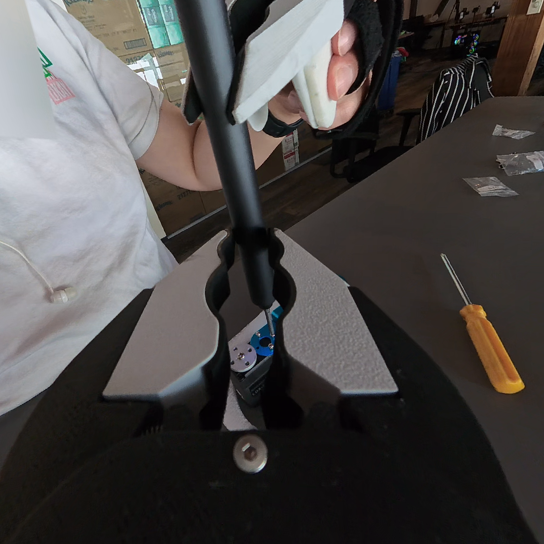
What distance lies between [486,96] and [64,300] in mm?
2065

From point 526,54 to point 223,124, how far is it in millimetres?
4046

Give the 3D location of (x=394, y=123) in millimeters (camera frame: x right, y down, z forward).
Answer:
(1714, -2107, 3999)

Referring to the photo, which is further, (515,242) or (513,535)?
(515,242)

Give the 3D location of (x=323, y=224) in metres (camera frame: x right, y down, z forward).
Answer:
(0.070, -0.068, 0.395)

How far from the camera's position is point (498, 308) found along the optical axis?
257 millimetres

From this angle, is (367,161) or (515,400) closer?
(515,400)

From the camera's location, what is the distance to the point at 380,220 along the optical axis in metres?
0.382

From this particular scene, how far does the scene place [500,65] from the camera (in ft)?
9.386

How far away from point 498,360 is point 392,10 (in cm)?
23.1

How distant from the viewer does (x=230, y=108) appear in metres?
0.097

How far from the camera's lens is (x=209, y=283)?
96 millimetres

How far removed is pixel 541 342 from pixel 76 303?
1.287ft

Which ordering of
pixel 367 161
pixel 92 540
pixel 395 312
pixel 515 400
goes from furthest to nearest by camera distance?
1. pixel 367 161
2. pixel 395 312
3. pixel 515 400
4. pixel 92 540

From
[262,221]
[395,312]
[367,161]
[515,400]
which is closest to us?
[262,221]

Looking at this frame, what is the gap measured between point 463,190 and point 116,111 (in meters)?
0.466

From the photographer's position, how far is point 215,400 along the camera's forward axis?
0.213 m

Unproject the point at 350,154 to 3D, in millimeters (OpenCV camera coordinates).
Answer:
(506, -774, 1844)

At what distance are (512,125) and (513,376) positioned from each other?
59.2cm

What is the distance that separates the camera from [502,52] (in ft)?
9.169

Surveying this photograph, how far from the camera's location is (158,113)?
340mm

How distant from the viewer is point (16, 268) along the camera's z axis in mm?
233

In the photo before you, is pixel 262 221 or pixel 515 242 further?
pixel 515 242
